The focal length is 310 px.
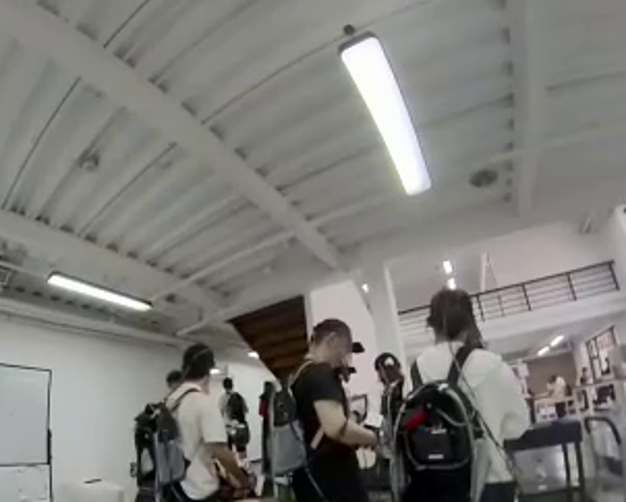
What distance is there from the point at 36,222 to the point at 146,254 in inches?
43.95

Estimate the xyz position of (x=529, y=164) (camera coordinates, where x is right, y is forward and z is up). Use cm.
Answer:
(165.3, 227.1, 74.2)

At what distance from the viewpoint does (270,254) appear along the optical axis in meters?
3.442

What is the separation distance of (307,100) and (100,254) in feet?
7.654

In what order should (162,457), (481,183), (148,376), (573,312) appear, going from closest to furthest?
(162,457)
(481,183)
(148,376)
(573,312)

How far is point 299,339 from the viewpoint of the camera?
4348mm

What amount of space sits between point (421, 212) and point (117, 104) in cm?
264.9

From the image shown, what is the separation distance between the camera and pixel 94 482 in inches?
96.10

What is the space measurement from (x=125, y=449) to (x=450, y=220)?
15.888ft

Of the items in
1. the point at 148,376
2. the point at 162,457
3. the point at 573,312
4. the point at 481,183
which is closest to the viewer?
the point at 162,457

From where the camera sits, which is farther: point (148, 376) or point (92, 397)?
point (148, 376)

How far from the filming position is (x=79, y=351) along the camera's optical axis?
3.256m

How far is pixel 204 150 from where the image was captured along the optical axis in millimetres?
1920

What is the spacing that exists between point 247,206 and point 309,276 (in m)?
1.223

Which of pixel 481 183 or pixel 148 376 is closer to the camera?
pixel 481 183

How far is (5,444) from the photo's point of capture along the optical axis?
4.970 feet

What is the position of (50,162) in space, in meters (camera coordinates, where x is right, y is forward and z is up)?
(-1.787, 1.837, 0.742)

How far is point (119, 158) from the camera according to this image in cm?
202.3

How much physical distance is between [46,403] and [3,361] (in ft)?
3.639

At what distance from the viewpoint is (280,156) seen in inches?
91.44

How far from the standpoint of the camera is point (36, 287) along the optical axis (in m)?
3.070

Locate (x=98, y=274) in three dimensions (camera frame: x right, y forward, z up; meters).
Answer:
(-2.459, 3.168, -0.151)
